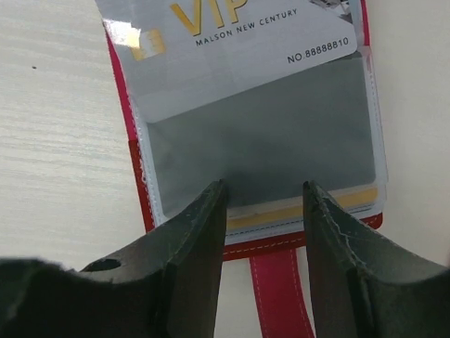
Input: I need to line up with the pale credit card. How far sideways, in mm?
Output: left by 16 millimeters
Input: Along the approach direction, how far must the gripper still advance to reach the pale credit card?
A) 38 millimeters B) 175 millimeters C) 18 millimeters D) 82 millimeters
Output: A) 38 millimeters
